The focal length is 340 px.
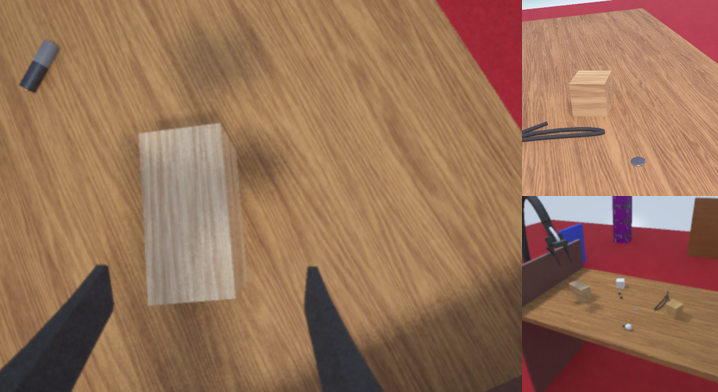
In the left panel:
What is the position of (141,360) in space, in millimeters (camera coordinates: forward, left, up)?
(290, 103, -141)

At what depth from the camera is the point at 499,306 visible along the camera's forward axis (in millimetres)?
275

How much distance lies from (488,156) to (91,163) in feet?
1.14

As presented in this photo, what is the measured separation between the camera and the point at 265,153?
0.30 m

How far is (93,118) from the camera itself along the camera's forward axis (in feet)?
1.04

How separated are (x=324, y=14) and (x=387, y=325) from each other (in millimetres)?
277

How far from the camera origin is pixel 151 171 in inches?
9.01

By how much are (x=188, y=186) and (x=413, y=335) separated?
214 millimetres

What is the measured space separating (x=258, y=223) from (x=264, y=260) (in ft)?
0.11

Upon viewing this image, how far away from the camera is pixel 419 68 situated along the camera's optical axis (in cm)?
29.9

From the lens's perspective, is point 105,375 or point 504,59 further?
point 504,59

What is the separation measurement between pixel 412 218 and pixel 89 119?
30.4 centimetres

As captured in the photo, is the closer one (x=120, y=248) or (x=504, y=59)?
(x=120, y=248)

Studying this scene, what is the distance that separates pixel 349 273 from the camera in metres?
0.29

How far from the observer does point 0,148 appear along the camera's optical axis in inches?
12.57

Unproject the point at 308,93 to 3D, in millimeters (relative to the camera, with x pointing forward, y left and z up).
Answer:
(304, -42, 92)

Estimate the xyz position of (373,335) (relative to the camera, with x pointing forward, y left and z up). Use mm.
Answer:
(279, -90, -113)

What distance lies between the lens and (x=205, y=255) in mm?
221

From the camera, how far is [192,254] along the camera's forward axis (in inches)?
8.71

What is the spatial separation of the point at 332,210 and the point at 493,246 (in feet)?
0.43
